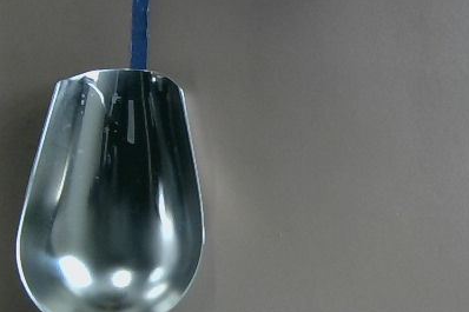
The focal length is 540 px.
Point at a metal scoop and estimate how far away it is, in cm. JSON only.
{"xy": [109, 239], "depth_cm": 30.1}
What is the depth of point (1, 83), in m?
0.327
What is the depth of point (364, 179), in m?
0.339
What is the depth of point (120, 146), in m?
0.310
